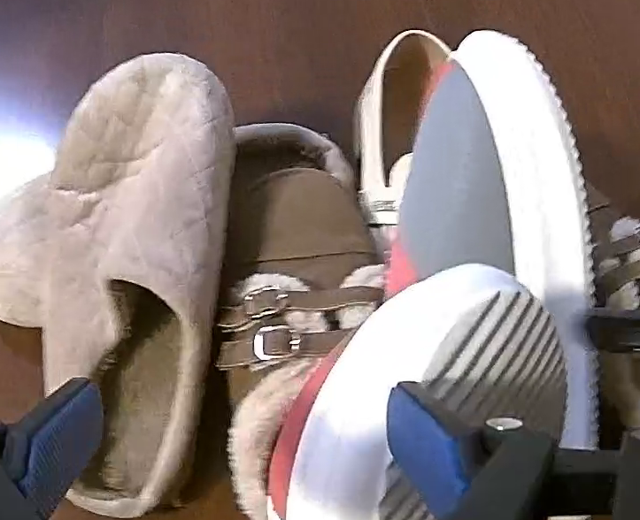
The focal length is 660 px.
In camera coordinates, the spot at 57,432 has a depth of 4 in.
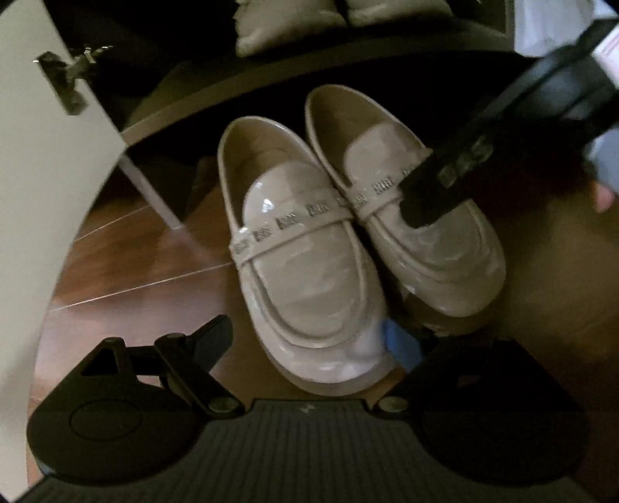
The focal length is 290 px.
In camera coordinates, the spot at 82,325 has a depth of 11 in.
